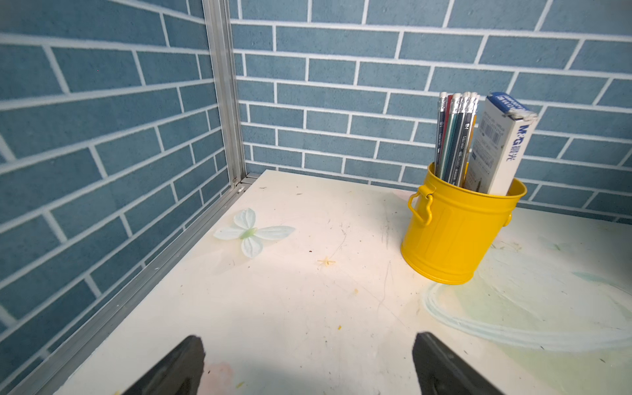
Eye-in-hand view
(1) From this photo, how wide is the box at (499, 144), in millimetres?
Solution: Approx. 49 millimetres
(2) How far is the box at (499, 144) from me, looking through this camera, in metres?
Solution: Approx. 0.204 metres
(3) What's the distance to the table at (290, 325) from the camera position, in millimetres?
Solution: Approx. 220 millimetres
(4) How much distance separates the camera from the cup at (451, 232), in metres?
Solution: Approx. 0.236 metres
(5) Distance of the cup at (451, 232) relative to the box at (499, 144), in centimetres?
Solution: Approx. 8.9 centimetres
